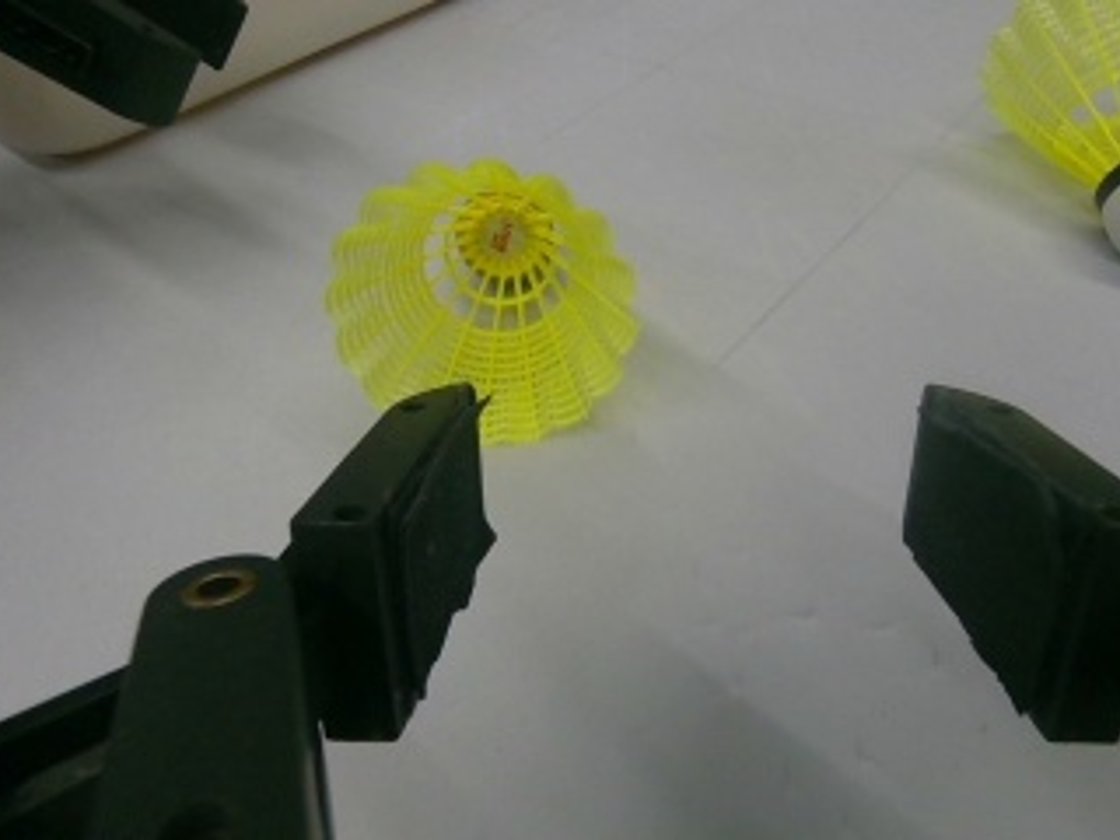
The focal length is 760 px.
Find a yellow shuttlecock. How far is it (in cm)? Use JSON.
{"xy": [481, 288], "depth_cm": 20.0}
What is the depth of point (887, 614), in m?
0.14
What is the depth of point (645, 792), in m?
0.12
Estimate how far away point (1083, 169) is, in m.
0.21
